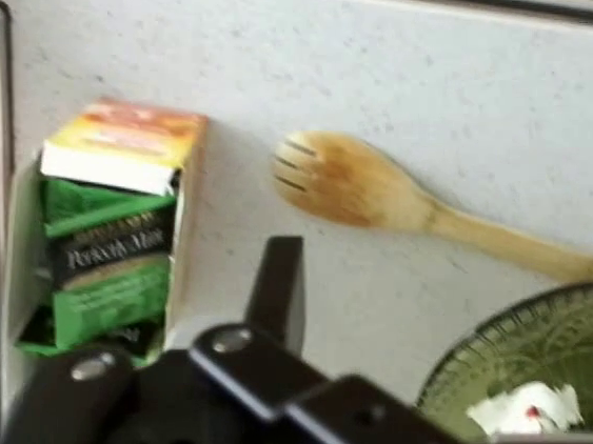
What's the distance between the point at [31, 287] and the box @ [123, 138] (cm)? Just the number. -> 9.0
